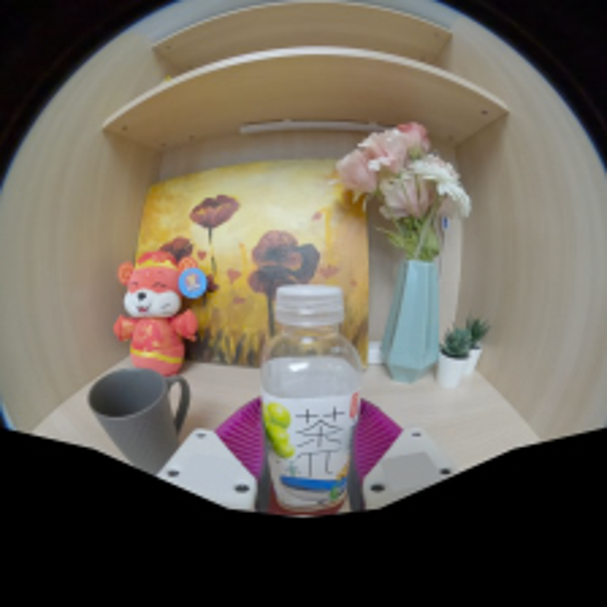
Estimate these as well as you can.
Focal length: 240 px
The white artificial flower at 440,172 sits 256 mm from the camera.
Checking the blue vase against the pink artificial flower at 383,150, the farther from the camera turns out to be the blue vase.
